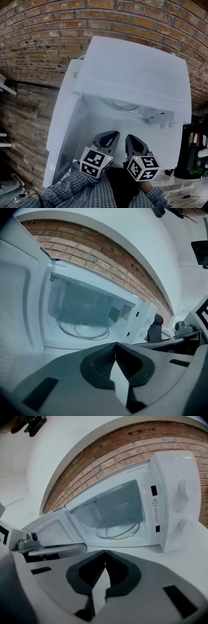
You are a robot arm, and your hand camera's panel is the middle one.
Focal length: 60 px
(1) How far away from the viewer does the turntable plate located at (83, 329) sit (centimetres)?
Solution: 28.5 centimetres.
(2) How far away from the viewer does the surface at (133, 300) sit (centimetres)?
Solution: 20.0 centimetres.
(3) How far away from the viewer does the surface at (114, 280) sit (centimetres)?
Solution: 48.9 centimetres.
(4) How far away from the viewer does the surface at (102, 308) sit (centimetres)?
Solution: 45.5 centimetres.
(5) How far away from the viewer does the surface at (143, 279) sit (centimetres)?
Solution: 59.1 centimetres.
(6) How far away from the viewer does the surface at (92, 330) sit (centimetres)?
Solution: 30.5 centimetres.
